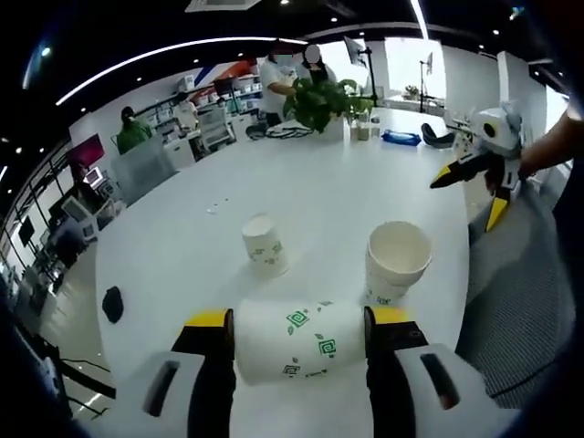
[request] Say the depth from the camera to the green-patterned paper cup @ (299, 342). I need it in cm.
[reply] Close to 9.1 centimeters.
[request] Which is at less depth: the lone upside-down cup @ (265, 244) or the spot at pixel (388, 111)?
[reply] The lone upside-down cup @ (265, 244) is closer.
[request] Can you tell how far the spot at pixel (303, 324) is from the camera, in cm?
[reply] About 9.7 centimeters.
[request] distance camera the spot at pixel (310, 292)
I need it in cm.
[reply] Roughly 27.2 centimeters.
